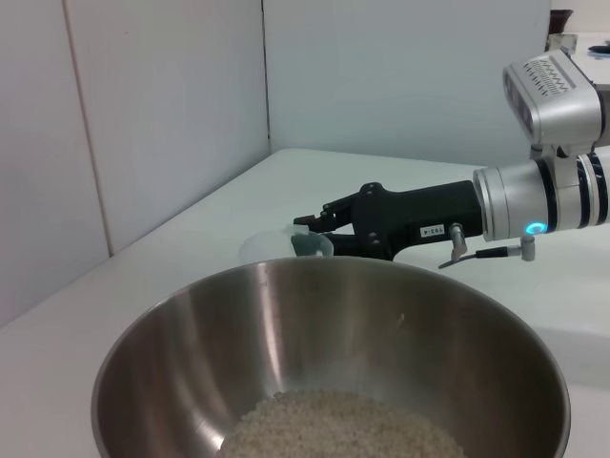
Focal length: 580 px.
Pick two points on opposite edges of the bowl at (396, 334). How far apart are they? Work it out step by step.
Real size ≈ 21.6 cm
Opposite edges: (107, 357), (552, 357)
Size in pixels = 552 - 107 = 445 px
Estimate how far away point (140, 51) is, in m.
0.591
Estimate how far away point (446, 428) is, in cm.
34.6
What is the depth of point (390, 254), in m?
0.449
